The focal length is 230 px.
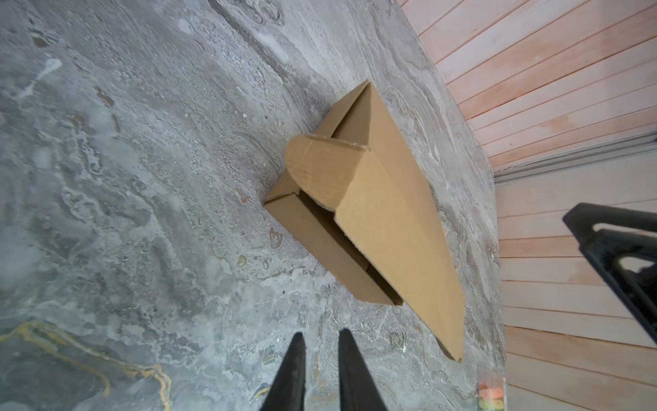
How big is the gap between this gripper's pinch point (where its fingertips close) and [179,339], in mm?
105

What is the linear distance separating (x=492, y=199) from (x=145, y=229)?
2.742 feet

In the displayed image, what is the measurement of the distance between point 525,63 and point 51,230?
755 mm

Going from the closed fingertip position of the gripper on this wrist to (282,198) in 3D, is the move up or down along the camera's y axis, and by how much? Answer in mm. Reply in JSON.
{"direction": "up", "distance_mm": 58}

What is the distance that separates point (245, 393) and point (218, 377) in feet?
0.08

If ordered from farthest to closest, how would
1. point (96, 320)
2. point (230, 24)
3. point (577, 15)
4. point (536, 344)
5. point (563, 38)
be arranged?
point (536, 344)
point (563, 38)
point (577, 15)
point (230, 24)
point (96, 320)

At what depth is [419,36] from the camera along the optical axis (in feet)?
1.60

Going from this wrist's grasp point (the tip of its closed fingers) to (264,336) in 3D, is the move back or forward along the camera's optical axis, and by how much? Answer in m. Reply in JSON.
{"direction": "forward", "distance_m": 0.084}

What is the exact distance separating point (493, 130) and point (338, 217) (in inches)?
30.02

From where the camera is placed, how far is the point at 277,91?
22.2 cm

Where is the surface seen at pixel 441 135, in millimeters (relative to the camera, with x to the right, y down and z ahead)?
(254, -150, 494)

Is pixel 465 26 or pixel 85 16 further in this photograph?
pixel 465 26

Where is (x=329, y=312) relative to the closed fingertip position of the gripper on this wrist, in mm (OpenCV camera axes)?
(7, 43, 130)

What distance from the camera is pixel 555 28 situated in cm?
43.9

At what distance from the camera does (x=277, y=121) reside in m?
0.22

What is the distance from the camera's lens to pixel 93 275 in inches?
4.85

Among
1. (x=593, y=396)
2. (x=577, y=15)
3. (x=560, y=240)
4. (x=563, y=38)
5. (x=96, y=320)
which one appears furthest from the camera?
(x=560, y=240)

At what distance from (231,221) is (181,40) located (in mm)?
131

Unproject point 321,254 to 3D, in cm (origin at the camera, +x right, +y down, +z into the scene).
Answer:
(-0.1, 3.7, 20.8)

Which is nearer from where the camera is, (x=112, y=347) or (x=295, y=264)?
(x=112, y=347)

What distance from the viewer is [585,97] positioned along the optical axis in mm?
534

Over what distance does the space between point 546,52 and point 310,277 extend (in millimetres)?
649

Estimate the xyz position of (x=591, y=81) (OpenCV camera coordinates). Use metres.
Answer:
(0.588, -0.265, 0.503)

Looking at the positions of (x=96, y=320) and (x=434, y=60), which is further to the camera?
(x=434, y=60)

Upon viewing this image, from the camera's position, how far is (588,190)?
0.62 m

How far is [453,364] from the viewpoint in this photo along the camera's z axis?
1.244 feet

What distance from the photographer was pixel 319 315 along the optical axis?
0.709 ft
